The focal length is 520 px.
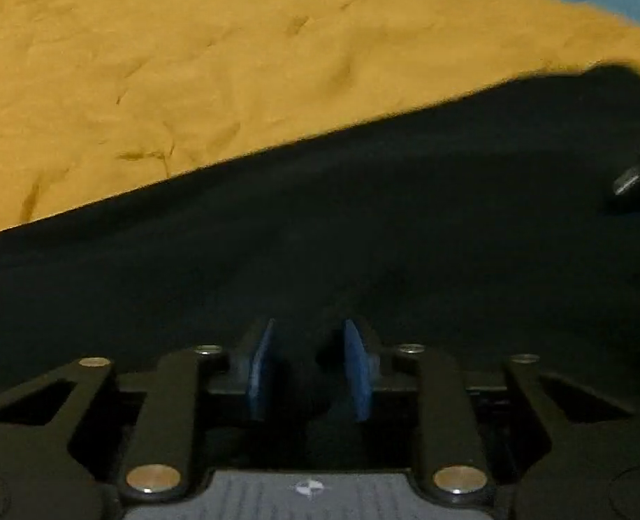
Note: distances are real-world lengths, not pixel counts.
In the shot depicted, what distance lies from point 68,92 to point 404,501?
0.419m

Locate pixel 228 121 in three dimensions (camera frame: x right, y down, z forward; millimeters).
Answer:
(-59, -88, 323)

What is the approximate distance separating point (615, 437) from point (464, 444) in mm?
23

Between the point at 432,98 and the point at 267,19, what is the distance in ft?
0.726

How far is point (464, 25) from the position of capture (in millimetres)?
457

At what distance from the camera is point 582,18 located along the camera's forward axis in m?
0.504

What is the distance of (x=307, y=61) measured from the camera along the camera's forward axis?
1.221ft

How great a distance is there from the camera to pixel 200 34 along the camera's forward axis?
1.489 ft

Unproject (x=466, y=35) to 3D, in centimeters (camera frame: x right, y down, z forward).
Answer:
(13.5, -20.1, 43.2)

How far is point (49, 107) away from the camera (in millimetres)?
360

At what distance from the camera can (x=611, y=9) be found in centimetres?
136.0

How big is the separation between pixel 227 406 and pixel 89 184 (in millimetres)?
227

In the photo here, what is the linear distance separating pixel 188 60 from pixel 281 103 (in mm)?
126

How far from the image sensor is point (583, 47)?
432mm

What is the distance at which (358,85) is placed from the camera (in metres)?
0.351

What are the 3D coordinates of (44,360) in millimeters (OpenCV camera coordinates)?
(-84, 33, 143)

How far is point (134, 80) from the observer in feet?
1.262

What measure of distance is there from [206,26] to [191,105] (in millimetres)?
173
